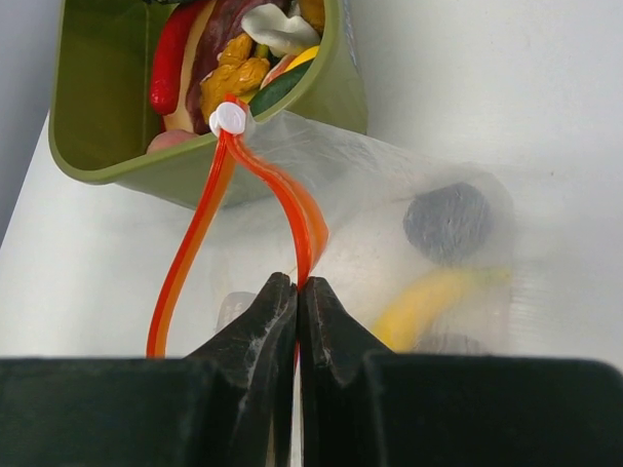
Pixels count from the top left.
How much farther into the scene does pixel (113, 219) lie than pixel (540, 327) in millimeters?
211
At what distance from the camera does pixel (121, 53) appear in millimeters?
465
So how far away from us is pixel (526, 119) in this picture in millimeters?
396
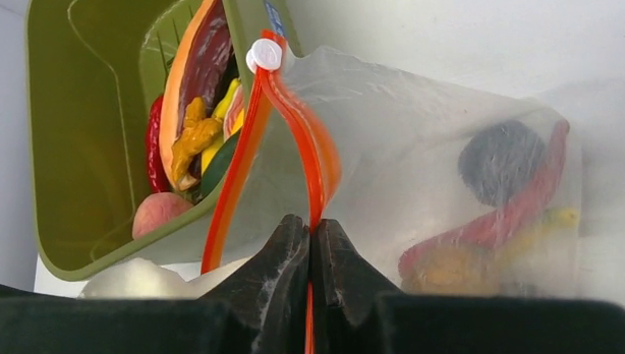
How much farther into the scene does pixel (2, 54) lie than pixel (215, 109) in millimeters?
251
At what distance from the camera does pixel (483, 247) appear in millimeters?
340
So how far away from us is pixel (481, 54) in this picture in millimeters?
389
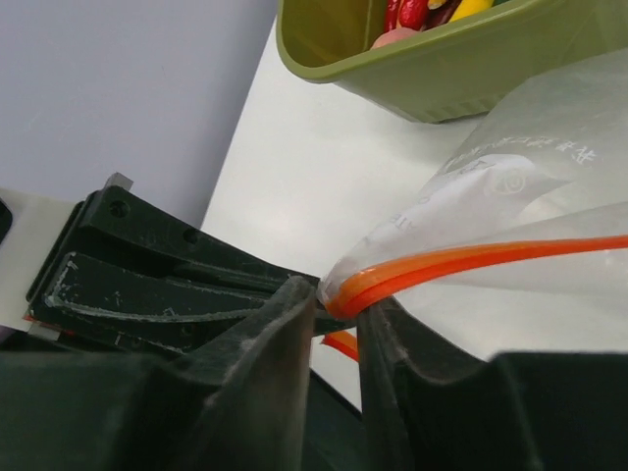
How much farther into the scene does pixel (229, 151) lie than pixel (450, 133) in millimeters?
290
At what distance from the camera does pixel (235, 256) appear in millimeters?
196
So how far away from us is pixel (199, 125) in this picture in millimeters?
715
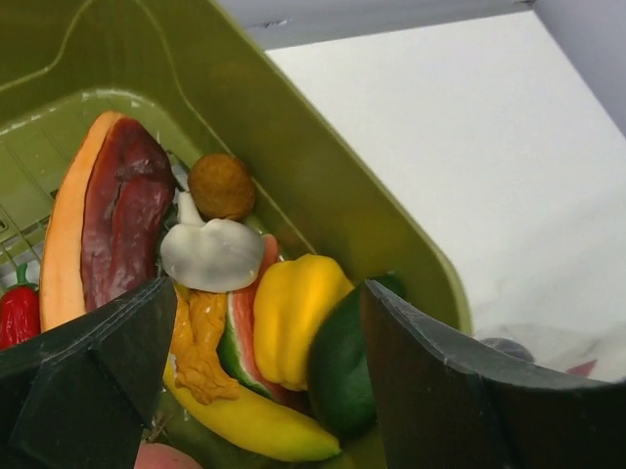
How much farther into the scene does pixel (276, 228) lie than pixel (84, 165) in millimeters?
49
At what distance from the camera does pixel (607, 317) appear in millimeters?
496
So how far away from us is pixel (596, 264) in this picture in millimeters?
522
